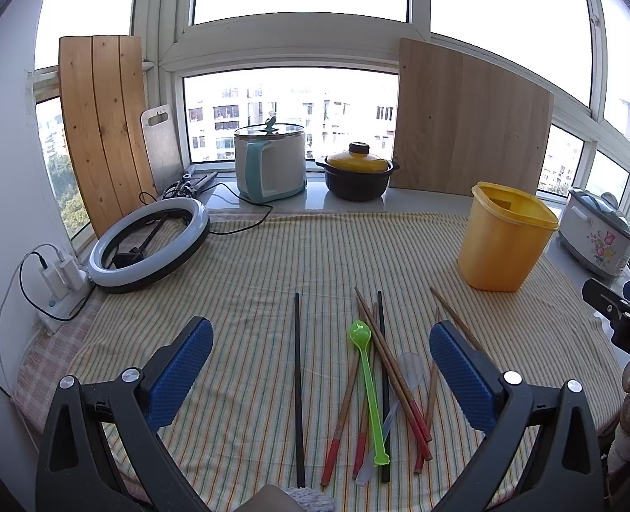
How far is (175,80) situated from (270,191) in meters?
0.466

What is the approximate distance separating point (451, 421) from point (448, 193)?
0.636 metres

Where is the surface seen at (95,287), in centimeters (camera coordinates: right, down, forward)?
(-36.8, 5.6, 32.2)

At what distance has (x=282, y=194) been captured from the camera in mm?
573

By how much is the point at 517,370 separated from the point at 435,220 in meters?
0.359

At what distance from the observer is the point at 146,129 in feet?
1.637

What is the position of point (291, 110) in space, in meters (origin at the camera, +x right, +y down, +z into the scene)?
(-0.069, -0.410, 0.659)

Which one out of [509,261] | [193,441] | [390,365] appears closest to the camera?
[193,441]

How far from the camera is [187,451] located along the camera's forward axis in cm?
17.2

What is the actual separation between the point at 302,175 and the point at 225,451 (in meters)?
0.557

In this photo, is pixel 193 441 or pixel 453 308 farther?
pixel 453 308

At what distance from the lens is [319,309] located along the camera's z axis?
329 millimetres

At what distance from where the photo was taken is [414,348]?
0.281 metres

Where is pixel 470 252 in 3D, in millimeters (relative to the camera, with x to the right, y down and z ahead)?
(239, -4, 353)

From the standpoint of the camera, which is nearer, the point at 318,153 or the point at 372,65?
the point at 372,65

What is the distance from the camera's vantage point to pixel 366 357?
263 mm

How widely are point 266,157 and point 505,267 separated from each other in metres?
0.474

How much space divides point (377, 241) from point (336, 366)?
25.2 centimetres

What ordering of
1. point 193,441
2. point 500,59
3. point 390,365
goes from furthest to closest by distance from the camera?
point 500,59 → point 390,365 → point 193,441

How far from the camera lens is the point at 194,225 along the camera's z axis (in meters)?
0.382

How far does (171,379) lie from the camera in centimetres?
7.0

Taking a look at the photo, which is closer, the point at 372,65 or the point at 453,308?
the point at 453,308

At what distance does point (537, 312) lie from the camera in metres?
0.305
